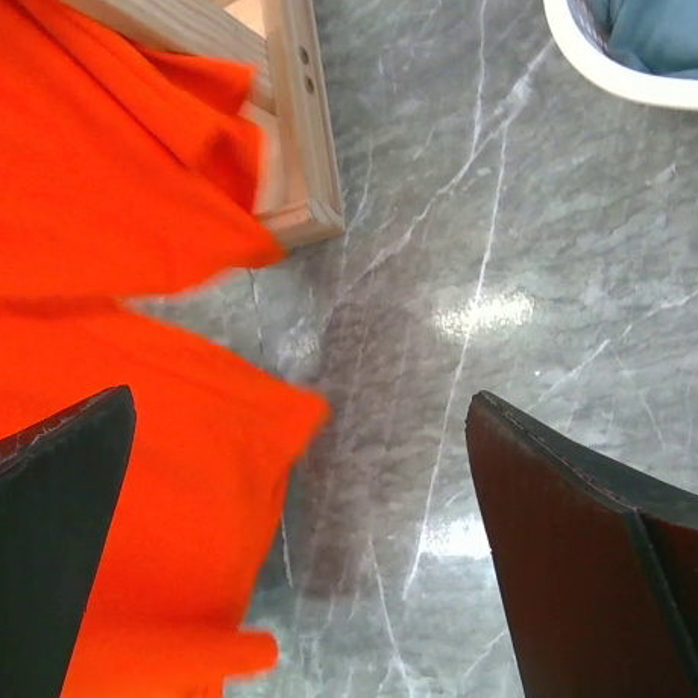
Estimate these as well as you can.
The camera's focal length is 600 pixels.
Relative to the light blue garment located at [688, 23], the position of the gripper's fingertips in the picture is lower.
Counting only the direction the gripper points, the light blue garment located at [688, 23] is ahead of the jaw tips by 224 mm.
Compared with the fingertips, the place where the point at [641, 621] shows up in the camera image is lower.
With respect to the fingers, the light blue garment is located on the right.
